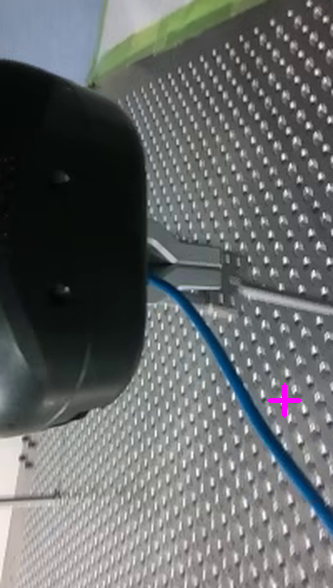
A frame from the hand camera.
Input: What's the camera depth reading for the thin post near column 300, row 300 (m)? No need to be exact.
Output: 0.27
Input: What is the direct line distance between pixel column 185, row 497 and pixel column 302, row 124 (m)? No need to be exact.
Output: 0.31
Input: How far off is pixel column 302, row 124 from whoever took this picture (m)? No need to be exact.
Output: 0.38
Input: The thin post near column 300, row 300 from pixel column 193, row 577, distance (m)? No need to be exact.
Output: 0.26
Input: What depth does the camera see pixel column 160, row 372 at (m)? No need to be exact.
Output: 0.49
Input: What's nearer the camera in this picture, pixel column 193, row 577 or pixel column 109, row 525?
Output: pixel column 193, row 577
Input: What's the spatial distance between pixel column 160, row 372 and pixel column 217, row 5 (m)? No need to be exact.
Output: 0.36
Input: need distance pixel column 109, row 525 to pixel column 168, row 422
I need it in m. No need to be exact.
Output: 0.15
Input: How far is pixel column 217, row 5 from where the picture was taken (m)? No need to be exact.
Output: 0.50
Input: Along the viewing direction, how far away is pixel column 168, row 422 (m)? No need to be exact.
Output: 0.46
